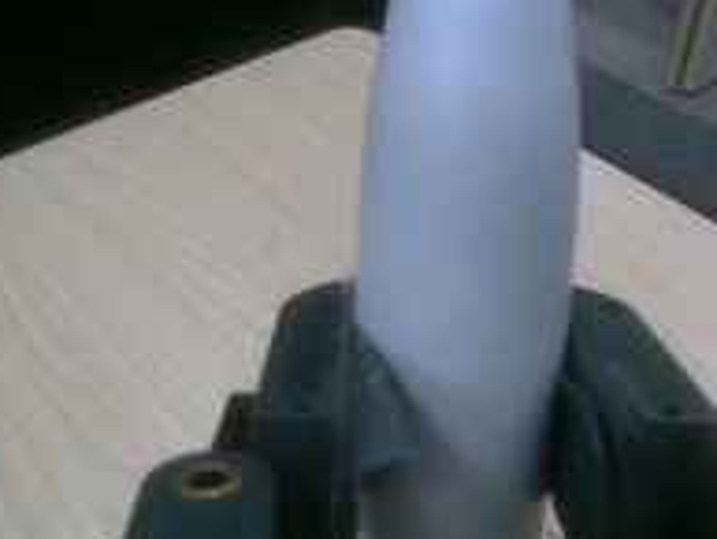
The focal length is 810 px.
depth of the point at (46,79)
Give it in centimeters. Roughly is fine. 64 centimeters
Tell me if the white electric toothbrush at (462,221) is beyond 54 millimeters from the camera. Yes
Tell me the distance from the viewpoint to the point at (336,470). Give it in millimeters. 72 millimeters
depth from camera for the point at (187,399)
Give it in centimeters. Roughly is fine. 38 centimeters
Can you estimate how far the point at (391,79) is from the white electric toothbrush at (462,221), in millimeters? 17 millimeters
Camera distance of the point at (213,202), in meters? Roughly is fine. 0.48 meters
